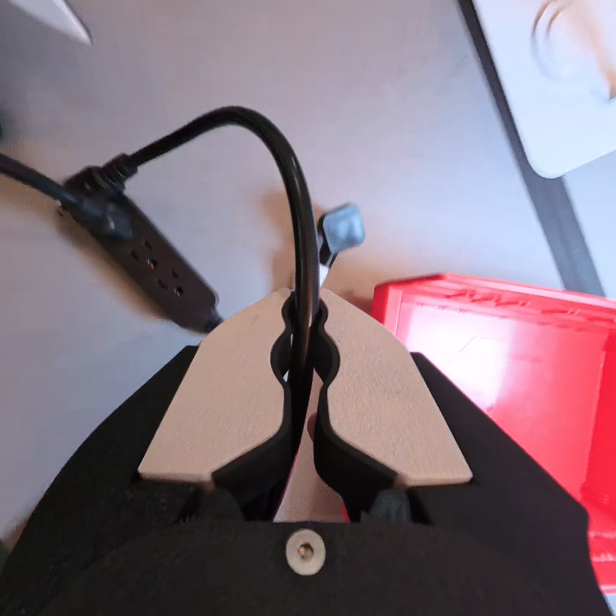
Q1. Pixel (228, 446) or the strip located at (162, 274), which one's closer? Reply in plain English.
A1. Of the strip located at (162, 274) and pixel (228, 446), the lower depth value goes to pixel (228, 446).

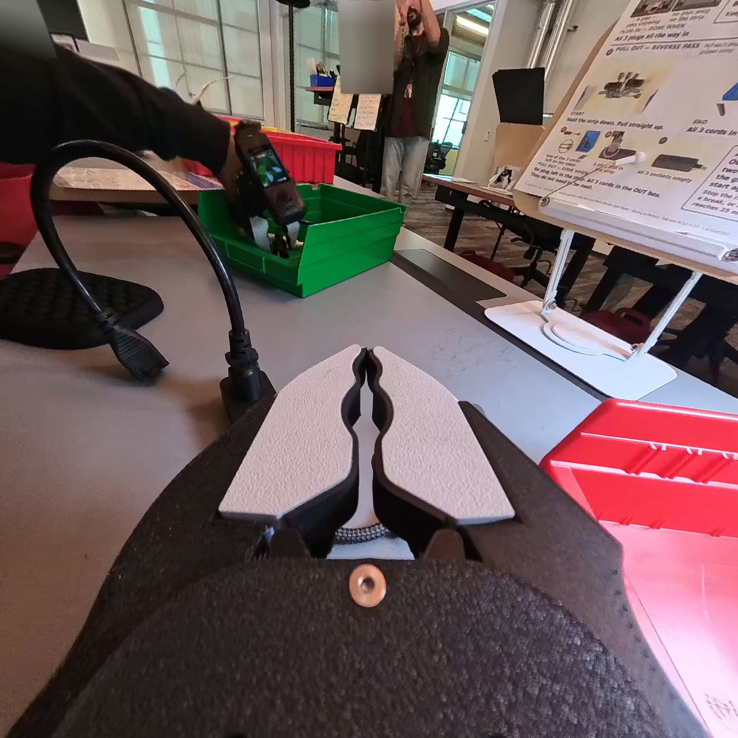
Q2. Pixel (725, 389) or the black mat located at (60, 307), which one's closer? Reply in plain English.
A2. Of the black mat located at (60, 307) and pixel (725, 389), the lower depth value goes to the black mat located at (60, 307).

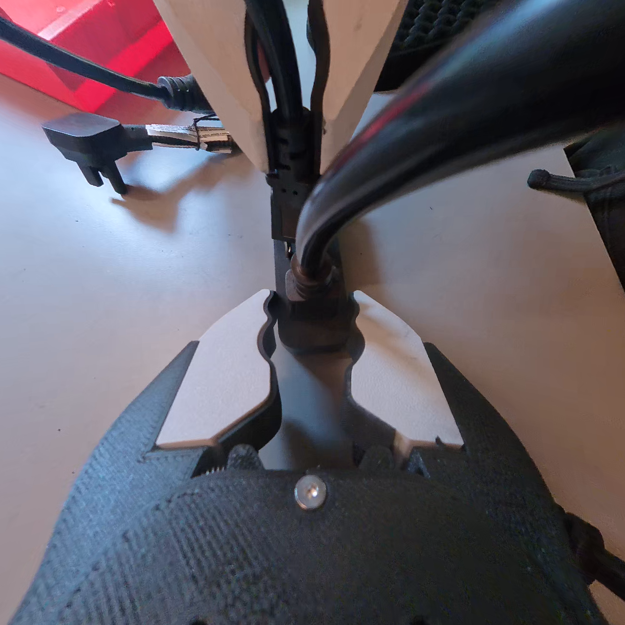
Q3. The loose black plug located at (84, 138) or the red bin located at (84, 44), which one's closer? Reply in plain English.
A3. Of the red bin located at (84, 44) and the loose black plug located at (84, 138), the lower depth value goes to the loose black plug.

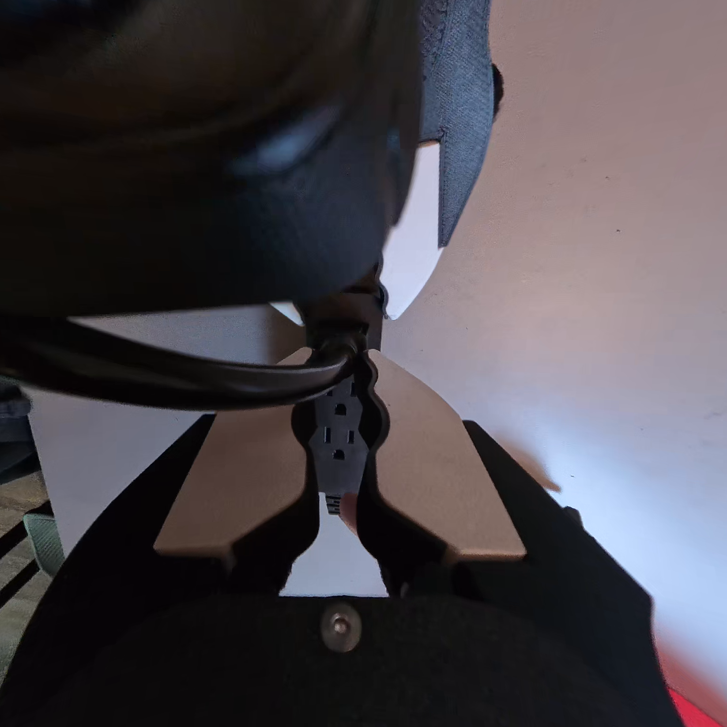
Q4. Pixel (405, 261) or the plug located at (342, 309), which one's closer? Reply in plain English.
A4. Of the plug located at (342, 309) and pixel (405, 261), the lower depth value goes to pixel (405, 261).

